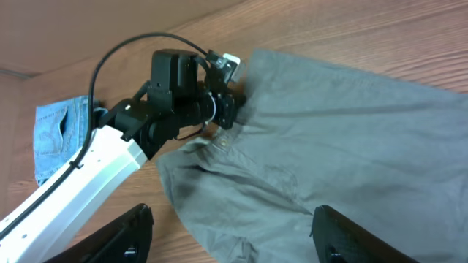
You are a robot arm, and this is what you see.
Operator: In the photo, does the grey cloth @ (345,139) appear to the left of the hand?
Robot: Nope.
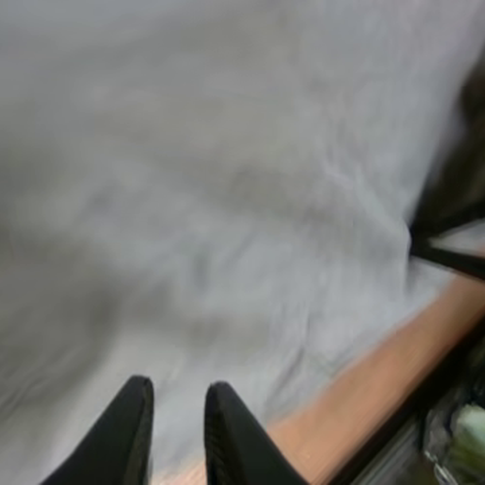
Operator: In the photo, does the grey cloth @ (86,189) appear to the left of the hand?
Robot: Yep.
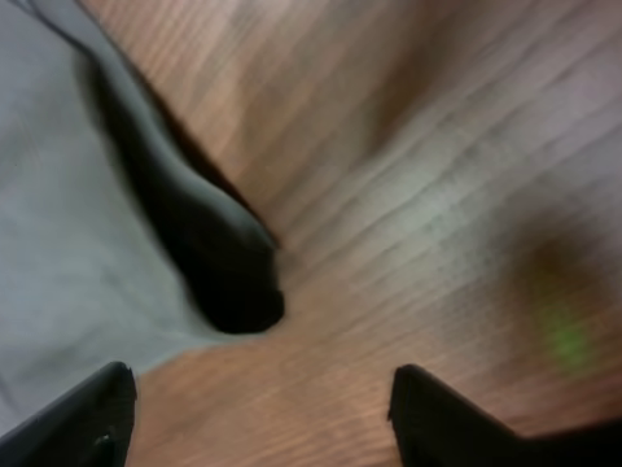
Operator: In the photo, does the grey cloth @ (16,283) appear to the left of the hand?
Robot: Yep.
